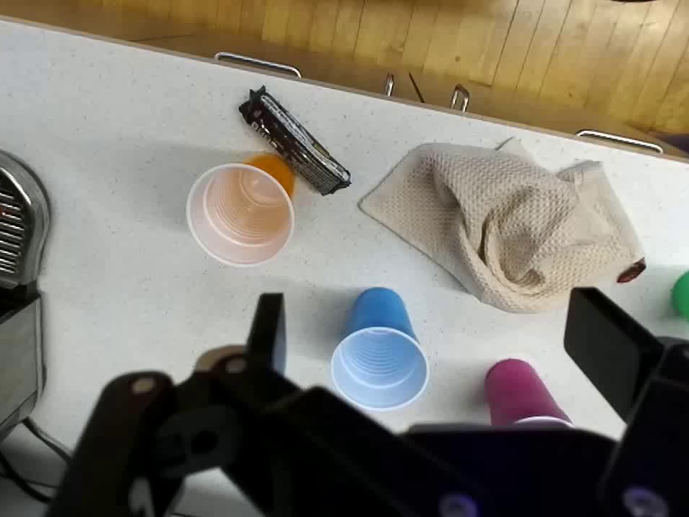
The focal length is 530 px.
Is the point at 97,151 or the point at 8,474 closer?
the point at 97,151

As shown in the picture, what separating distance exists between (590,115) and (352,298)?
907 millimetres

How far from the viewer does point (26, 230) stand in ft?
1.784

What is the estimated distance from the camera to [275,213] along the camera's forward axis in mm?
522

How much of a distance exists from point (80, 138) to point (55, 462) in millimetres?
460

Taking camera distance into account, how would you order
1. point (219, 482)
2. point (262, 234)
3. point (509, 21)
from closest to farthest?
1. point (262, 234)
2. point (219, 482)
3. point (509, 21)

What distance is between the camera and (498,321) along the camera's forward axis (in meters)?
0.592

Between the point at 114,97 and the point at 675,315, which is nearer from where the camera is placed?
the point at 114,97

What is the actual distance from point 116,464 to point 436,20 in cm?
128.4

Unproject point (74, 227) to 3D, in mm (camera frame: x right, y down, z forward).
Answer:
(-304, -34, 583)

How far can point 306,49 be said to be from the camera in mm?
1241

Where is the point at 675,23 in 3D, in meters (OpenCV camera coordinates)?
(0.734, -0.522, 1.196)

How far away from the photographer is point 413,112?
1.654ft

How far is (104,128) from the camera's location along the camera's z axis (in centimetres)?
53.3

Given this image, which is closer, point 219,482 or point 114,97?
point 114,97

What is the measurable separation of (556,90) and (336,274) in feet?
3.116

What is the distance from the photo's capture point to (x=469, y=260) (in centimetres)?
51.4

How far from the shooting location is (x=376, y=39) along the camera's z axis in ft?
4.027

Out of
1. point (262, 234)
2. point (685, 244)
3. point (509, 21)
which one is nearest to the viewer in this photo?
point (262, 234)

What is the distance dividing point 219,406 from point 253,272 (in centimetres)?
48.4

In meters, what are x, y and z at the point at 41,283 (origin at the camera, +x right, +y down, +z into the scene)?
(-0.360, 0.030, 0.614)

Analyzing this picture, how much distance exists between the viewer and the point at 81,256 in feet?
1.957

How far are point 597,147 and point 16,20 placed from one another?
0.576 m
